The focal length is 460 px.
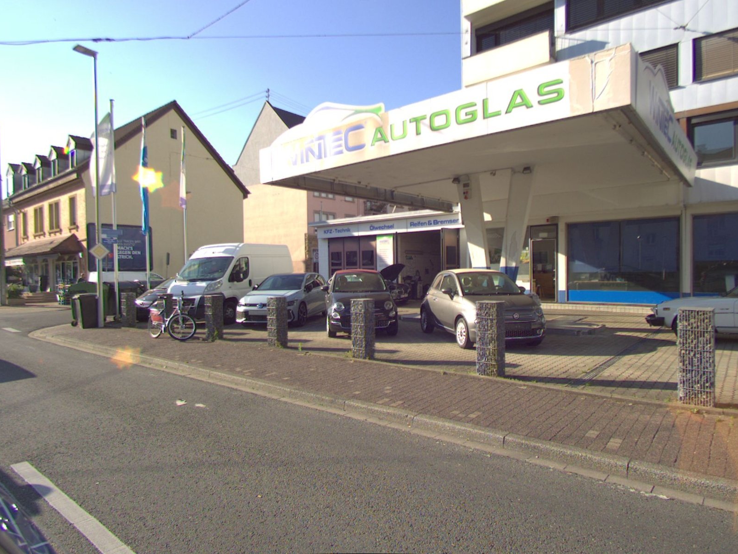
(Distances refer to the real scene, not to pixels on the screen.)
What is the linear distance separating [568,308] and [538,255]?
6.75 m

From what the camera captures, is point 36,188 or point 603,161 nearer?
point 603,161

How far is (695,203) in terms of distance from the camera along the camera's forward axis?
44.9ft

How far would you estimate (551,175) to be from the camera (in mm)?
12798

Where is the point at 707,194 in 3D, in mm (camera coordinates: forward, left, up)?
(13298, -9765, 2304)

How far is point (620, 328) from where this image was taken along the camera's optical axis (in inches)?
450

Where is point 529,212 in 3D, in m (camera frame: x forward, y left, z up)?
(11.60, -4.04, 1.57)

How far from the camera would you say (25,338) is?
13.3 meters

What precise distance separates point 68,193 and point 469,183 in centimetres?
2747

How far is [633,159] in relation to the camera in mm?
11145

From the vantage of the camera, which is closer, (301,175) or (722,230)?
(301,175)

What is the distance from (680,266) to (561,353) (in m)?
9.22

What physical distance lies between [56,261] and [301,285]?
26082 mm

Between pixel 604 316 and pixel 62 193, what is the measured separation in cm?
3176

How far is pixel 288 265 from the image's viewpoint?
16.9 m

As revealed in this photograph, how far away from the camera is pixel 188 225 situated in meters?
32.4

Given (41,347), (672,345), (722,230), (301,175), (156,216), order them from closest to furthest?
(672,345) < (301,175) < (41,347) < (722,230) < (156,216)

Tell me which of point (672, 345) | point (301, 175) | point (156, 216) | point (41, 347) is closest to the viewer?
point (672, 345)

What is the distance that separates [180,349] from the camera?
986cm

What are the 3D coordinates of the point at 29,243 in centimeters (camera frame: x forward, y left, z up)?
(3462, 2561, 245)

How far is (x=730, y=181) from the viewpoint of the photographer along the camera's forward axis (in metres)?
12.9

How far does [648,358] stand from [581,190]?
372 inches

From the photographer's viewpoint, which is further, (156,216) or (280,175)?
(156,216)
